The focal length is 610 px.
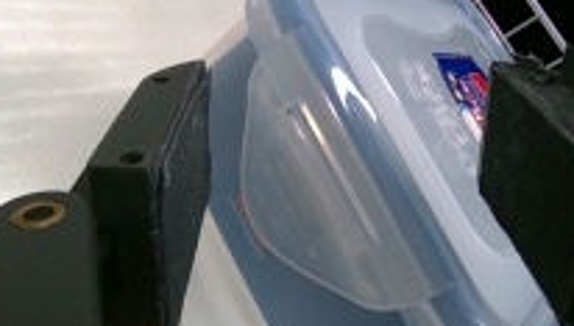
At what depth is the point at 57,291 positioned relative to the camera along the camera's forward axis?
0.197 feet

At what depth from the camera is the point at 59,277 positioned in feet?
0.203

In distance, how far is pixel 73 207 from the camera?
0.073 meters

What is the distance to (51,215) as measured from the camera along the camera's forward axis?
0.071 metres

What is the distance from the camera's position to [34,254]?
0.065 m
